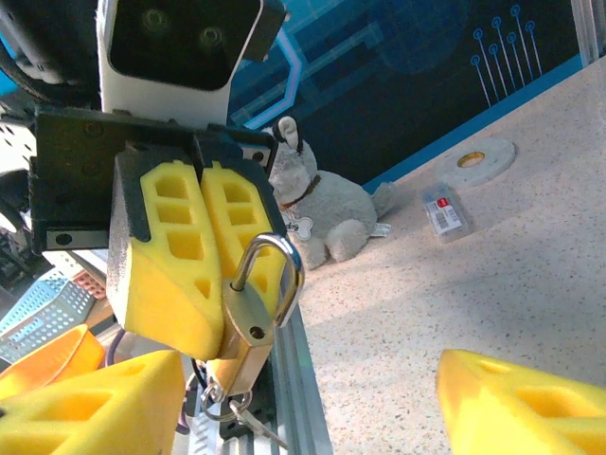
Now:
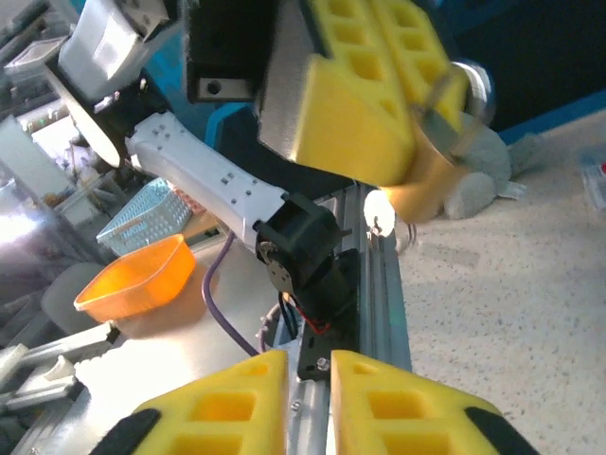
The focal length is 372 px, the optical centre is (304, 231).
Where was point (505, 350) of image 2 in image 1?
[390, 363]
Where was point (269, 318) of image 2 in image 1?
[187, 388]
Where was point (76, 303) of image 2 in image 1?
out of view
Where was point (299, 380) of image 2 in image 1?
[223, 441]
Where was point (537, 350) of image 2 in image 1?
[412, 357]
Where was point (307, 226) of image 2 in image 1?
moved
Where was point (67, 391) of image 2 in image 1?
out of view
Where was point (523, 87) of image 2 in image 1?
[376, 145]
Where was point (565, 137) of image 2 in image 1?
[413, 181]
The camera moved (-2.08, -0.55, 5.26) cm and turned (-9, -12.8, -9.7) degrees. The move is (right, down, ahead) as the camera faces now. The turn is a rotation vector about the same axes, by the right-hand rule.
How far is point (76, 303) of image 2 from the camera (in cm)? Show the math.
In image 1: out of view, so can't triangulate
Depth ~ 72.5 cm
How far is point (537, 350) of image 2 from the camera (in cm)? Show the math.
In image 1: (412, 357)
Lens distortion: small
Without the rotation = (412, 357) rotated by (9, 12.8, 9.7) degrees = (482, 327)
Parallax in x = 482 - 537 = -55 px
Pixels from centre = 482 - 304 = 178 px
Depth = (focal length * move right - pixels from centre * move ahead) / parallax = (372 * (-2.08) - 178 * 5.26) / (-55) = (-773.76 - 936.28) / (-55) = -1710.04 / (-55) = 31.1 cm
